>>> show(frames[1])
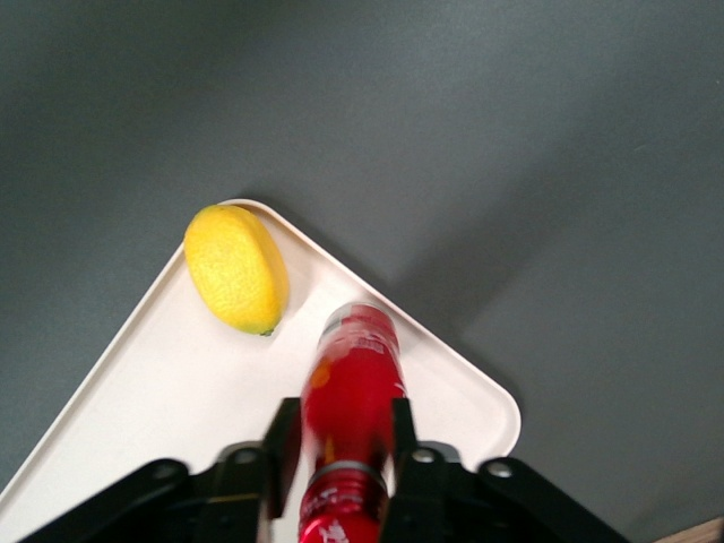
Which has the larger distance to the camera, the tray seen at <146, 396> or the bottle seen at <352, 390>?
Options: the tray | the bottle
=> the tray
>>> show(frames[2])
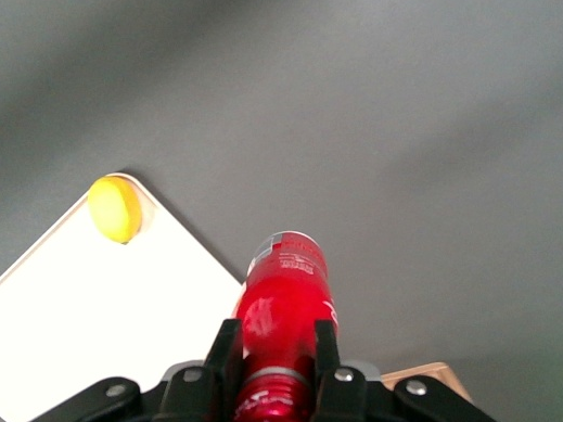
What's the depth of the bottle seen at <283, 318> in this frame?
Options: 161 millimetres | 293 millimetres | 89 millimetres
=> 161 millimetres
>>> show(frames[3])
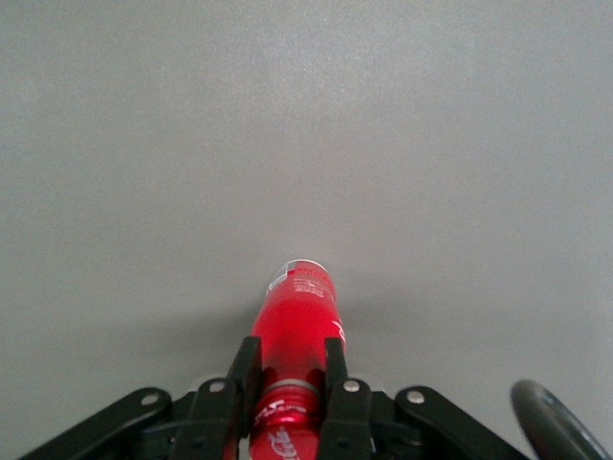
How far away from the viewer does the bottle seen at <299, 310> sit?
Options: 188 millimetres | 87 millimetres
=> 188 millimetres
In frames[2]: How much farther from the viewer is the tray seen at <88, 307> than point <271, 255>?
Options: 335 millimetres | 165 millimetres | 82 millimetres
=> 335 millimetres
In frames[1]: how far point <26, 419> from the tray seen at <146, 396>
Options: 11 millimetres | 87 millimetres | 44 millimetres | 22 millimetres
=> 87 millimetres
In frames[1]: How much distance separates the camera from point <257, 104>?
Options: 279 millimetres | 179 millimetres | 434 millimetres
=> 279 millimetres
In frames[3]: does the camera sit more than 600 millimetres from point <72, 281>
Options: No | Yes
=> No
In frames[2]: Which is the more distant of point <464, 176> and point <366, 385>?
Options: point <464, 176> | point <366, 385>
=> point <464, 176>
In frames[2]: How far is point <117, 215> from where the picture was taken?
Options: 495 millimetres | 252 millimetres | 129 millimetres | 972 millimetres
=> 495 millimetres
